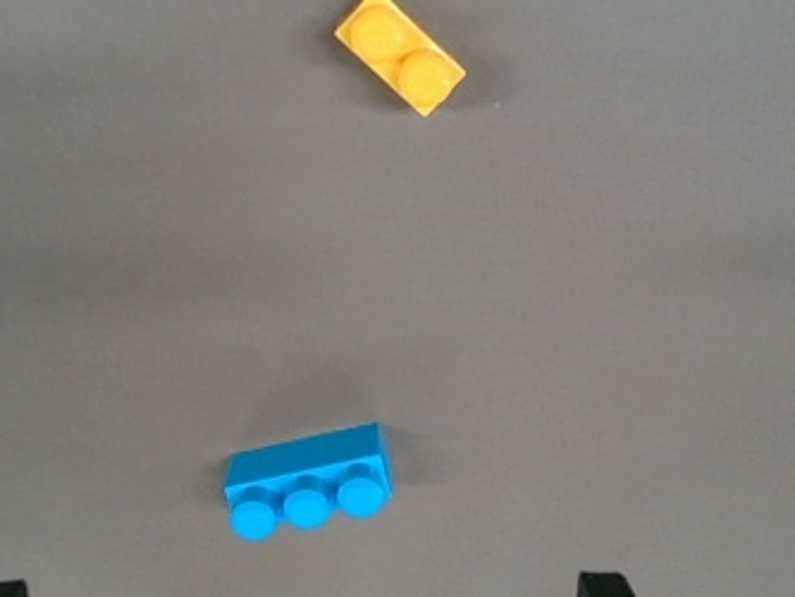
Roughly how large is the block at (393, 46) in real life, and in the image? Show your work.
Real size ≈ 6.0 cm
Opposite edges: (356, 11), (446, 97)
Size in the image = √((446 - 356)² + (97 - 11)²) = 124 px
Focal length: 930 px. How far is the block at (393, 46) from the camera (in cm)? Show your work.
Depth = focal length × real size / size in the image = 930 × 6.0 / 124 = 45.0 cm
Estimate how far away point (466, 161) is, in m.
0.516
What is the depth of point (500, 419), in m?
0.571
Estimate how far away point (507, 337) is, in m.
0.552
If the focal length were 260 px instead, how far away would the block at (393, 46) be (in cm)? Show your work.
Depth = focal length × real size / size in the image = 260 × 6.0 / 124 = 12.6 cm
